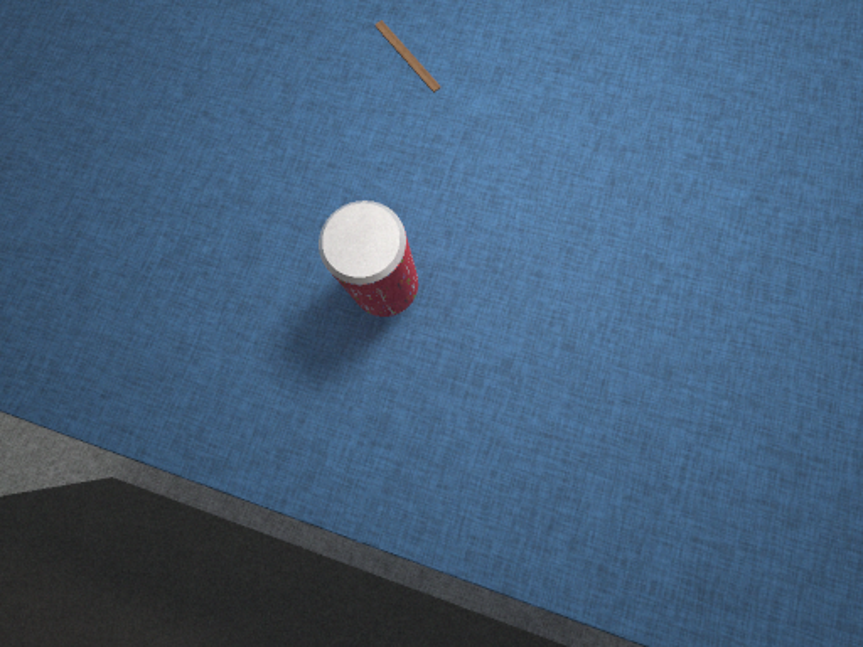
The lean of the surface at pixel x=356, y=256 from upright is 90°.
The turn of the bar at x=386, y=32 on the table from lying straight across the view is 53°.
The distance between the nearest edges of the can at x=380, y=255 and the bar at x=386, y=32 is 19 centimetres.
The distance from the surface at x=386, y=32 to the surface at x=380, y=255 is 33 centimetres.
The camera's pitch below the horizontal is 78°.
